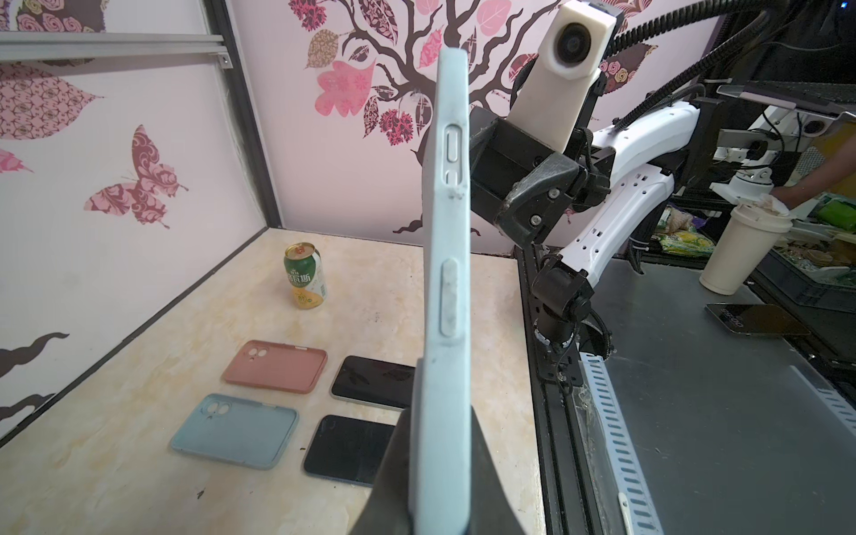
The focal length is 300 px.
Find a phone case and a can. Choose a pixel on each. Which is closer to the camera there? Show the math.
Phone case: at (281, 366), depth ≈ 49.9 cm
Can: at (301, 261), depth ≈ 55.6 cm
Comparison: 49.9 < 55.6
Closer to the camera: phone case
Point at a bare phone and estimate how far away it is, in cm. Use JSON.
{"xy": [376, 383], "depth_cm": 47.7}
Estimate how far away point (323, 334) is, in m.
0.563
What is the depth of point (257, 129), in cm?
81.2
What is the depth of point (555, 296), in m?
0.479
